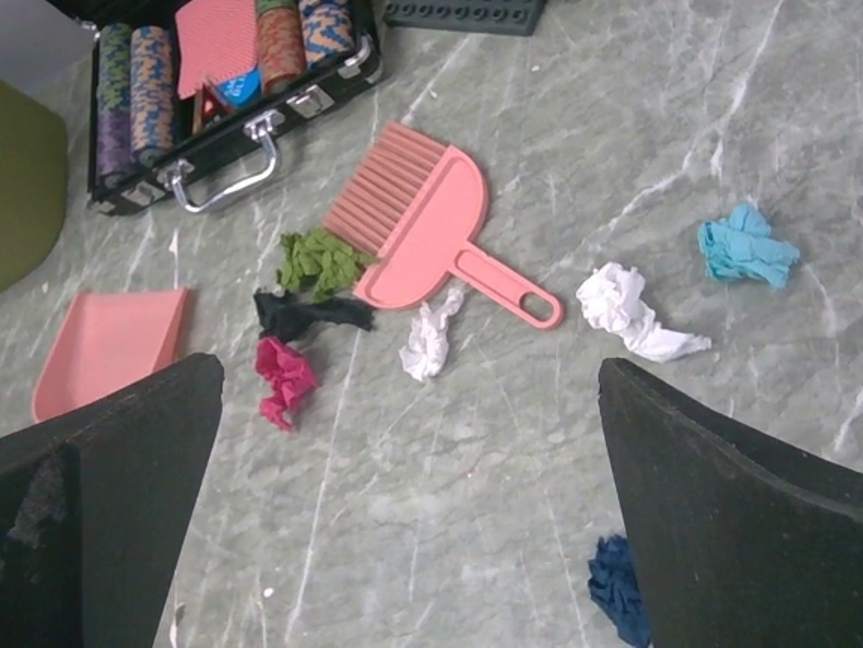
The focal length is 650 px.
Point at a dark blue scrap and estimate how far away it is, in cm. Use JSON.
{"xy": [612, 584], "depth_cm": 31.5}
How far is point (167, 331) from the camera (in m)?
0.510
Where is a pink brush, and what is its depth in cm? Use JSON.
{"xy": [408, 211], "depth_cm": 44.2}
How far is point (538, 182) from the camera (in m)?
0.413
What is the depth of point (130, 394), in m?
0.112
